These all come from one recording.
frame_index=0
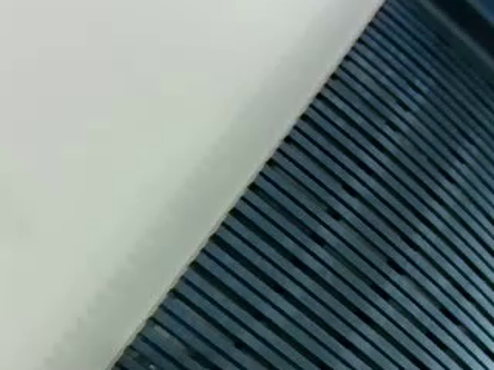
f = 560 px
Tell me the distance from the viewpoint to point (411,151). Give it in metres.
about 0.291 m

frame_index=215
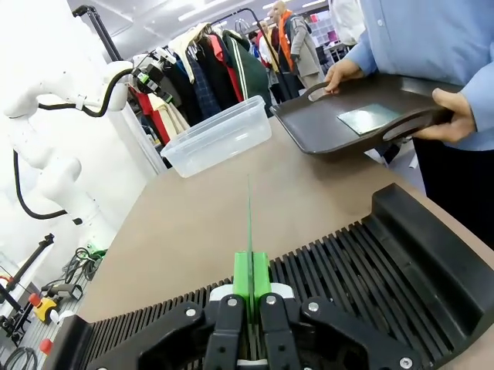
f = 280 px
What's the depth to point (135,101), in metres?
about 2.123 m

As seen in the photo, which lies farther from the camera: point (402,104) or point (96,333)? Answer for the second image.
point (402,104)

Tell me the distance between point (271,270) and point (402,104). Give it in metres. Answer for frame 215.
about 0.359 m

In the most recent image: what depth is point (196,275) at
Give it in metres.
about 0.369 m

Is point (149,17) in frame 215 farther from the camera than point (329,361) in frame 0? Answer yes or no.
yes

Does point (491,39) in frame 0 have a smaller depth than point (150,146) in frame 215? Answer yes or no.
yes

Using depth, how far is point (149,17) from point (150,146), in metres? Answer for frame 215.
about 2.944 m

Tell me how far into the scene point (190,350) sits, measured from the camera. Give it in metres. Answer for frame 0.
about 0.230 m

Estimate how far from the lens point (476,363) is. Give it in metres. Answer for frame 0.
about 0.271 m

